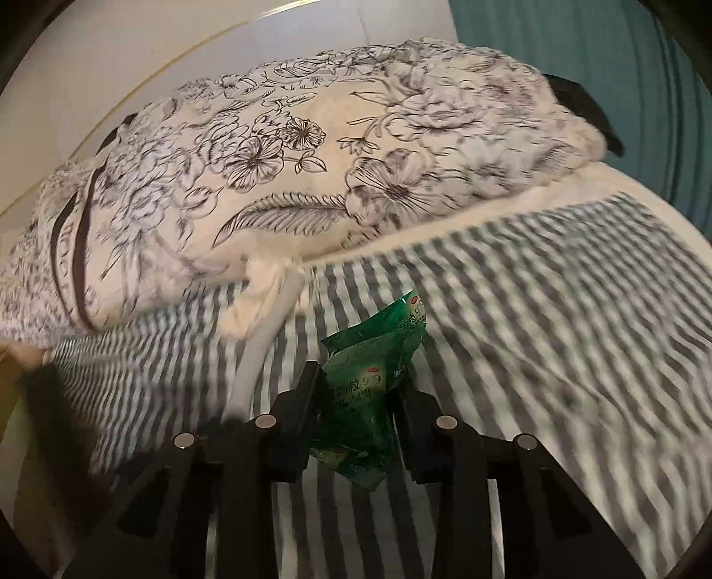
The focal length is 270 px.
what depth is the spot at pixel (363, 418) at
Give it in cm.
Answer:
9.6
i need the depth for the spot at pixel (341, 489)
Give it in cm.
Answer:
11.4
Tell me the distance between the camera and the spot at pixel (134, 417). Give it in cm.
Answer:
17.1
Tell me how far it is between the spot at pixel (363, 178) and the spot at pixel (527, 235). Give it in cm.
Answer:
15.7
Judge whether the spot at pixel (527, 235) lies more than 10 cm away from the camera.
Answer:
Yes
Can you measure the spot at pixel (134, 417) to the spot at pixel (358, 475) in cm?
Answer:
21.9
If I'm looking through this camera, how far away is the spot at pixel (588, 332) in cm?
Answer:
12.9
